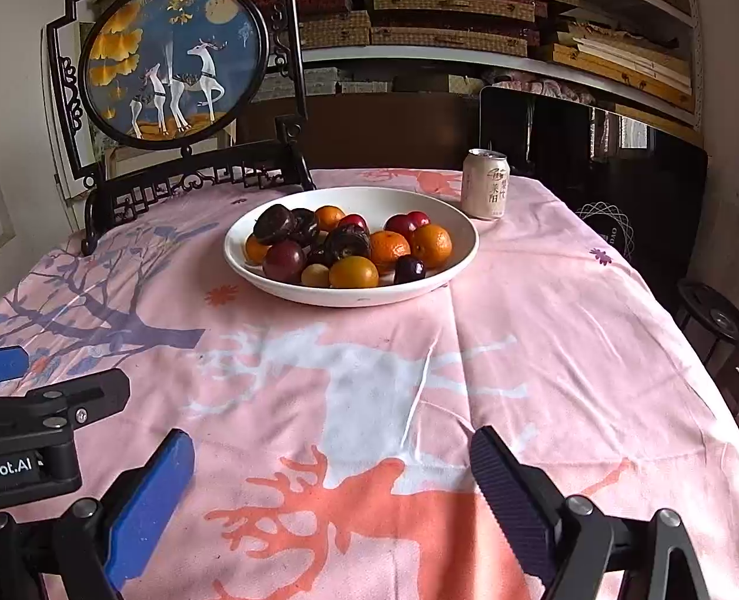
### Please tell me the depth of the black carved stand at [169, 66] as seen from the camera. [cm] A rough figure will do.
41

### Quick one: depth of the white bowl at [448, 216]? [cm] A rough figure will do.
41

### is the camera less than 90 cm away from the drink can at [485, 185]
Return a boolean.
true

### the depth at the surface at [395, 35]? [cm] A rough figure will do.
97

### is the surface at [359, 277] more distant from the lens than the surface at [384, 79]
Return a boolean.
false

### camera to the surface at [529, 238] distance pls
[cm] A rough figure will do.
41

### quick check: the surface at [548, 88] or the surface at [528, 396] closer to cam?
surface at [528, 396]

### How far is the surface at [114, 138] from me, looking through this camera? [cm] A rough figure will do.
43

